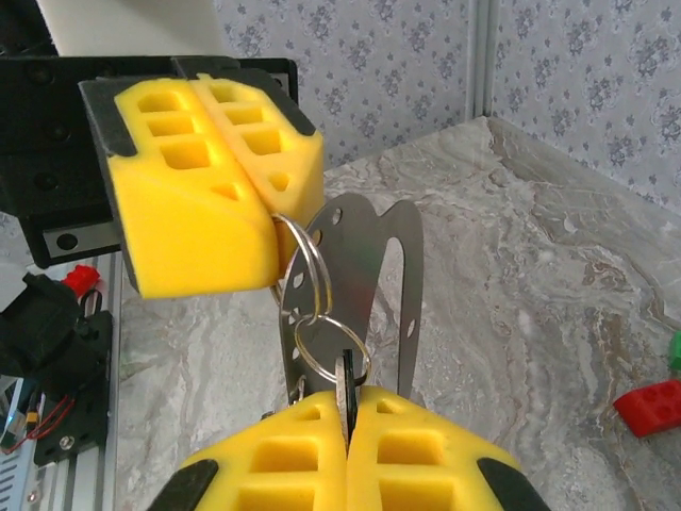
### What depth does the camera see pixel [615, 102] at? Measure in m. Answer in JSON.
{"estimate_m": 0.580}

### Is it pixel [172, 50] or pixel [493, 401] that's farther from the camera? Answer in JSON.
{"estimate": "pixel [493, 401]"}

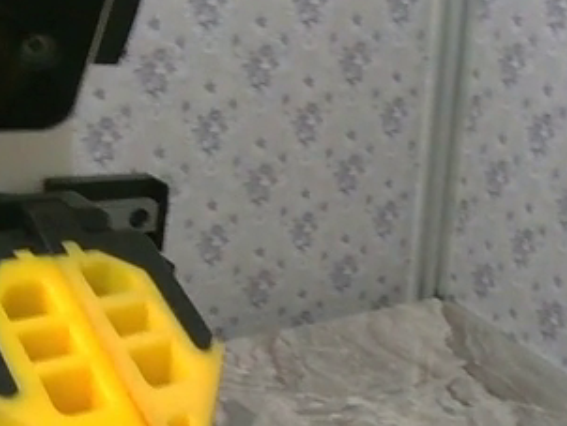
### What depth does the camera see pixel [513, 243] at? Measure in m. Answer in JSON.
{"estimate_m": 0.846}

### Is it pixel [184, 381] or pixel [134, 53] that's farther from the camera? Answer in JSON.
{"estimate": "pixel [134, 53]"}

